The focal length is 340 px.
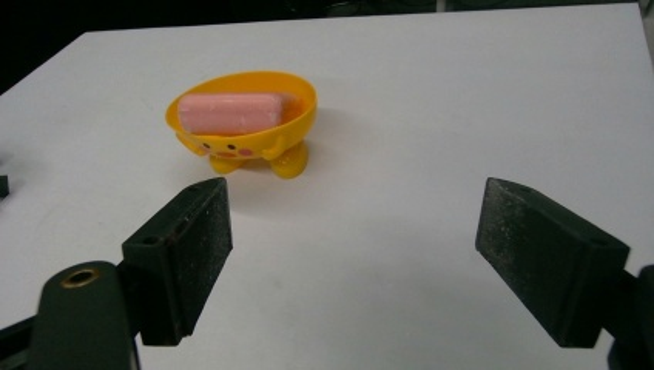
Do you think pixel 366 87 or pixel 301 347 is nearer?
pixel 301 347

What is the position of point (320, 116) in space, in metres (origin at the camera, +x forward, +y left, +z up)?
(0.305, 0.006, 0.062)

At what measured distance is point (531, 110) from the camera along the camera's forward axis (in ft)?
0.83

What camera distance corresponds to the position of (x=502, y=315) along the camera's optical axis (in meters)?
0.17

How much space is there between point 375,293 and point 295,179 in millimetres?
110

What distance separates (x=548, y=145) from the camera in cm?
23.0

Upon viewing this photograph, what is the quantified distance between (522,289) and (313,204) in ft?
0.57

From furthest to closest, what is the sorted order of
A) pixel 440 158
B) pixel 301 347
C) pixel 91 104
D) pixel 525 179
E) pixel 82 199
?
pixel 91 104, pixel 82 199, pixel 440 158, pixel 525 179, pixel 301 347

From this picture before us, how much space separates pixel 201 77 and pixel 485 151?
12.86 inches

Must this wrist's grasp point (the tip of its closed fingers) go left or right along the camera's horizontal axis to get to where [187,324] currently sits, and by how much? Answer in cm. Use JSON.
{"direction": "left", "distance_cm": 3.9}

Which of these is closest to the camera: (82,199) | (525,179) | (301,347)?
(301,347)

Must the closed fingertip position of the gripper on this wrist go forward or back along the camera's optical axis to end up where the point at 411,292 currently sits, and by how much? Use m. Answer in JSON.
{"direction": "forward", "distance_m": 0.080}

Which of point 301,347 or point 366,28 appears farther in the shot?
point 366,28

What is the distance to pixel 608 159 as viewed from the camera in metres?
0.21

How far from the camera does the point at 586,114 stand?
0.24m

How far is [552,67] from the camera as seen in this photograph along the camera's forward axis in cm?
27.5

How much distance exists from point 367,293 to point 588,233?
0.470ft

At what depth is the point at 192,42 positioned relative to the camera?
0.47m

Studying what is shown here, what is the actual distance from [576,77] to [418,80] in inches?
4.75

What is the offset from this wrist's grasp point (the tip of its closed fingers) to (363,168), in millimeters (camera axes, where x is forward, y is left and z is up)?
(142, -19, 19)

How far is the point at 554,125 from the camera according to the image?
239 mm

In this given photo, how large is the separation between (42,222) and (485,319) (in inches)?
14.65

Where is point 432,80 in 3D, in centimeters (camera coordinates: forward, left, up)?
(29.8, -9.5, 9.3)

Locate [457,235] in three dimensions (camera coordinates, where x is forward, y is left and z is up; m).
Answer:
(0.206, -0.080, -0.031)

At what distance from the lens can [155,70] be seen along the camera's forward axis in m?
0.44

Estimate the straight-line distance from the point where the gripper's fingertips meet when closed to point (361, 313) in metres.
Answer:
0.10

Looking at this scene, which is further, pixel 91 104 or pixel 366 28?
pixel 91 104
